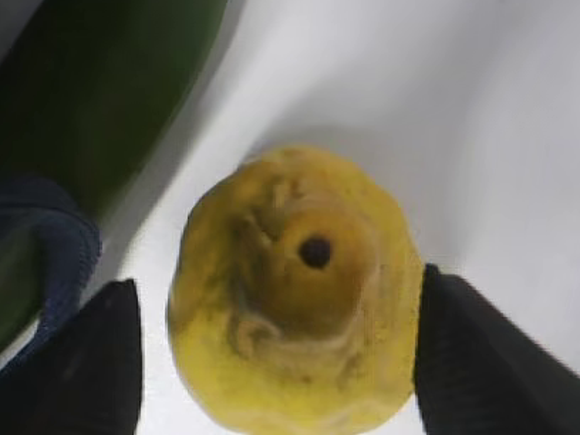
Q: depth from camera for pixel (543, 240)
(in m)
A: 0.204
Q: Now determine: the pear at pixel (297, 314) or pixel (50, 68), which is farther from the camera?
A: pixel (50, 68)
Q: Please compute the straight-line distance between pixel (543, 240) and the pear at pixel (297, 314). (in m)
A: 0.095
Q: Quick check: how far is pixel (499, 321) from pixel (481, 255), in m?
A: 0.107
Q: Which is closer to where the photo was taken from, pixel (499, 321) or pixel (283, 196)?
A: pixel (499, 321)
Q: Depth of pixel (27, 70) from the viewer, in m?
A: 0.170
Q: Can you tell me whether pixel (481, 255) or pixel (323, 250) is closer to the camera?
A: pixel (323, 250)
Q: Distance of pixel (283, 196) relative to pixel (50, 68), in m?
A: 0.068
